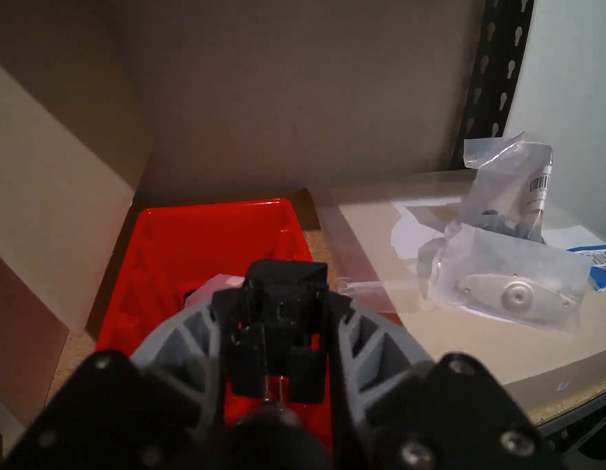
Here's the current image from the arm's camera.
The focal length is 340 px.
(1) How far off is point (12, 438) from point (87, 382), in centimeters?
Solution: 16.7 centimeters
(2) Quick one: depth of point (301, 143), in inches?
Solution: 15.4 inches
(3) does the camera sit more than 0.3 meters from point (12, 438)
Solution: nope
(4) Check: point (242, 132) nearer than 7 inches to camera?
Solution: nope
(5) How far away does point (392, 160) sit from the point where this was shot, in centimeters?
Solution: 43.2 centimeters
